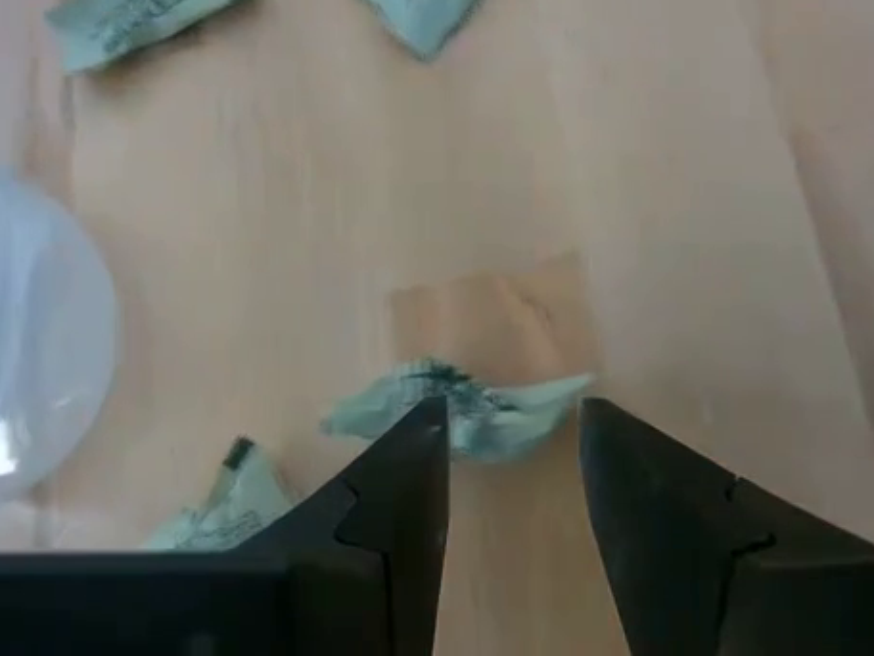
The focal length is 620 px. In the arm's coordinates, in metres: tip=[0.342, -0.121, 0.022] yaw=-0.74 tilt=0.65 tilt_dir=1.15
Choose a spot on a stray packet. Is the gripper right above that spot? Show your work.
Stray packet: at (144, 2)
Where the gripper would land: (521, 426)
Offset right in the image ≈ -0.100 m
Offset up in the image ≈ 0.116 m
Image right, in the arm's axes = (cos(yaw), sin(yaw)) = (cos(-0.74), sin(-0.74)) = (0.738, -0.674)
Image up, in the arm's axes = (-sin(yaw), cos(yaw)) = (0.674, 0.738)
Move = offset right * image right + offset up * image up = -0.100 * (0.738, -0.674) + 0.116 * (0.674, 0.738) = (0.004, 0.153) m
Target = tip + move = (0.342, -0.121) + (0.004, 0.153) = (0.346, 0.032) m
Distance to move = sqrt(0.004^2 + 0.153^2) = 0.153 m
Lined up (within 0.02 m)? 0.153 >= 0.02, so no
